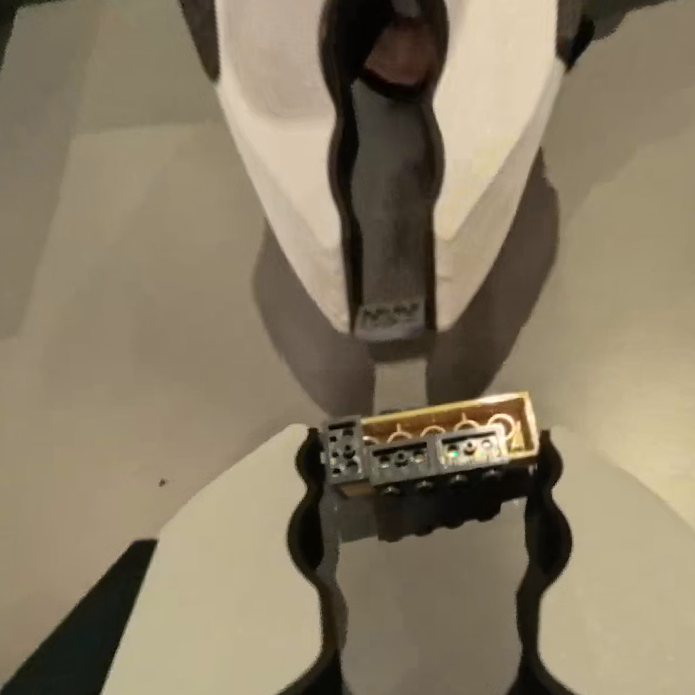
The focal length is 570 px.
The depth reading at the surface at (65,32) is 329 millimeters.
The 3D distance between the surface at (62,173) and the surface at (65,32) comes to 94 millimeters.
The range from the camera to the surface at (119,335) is 215 millimeters.
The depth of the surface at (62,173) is 274 millimeters.
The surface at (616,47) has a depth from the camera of 208 millimeters.
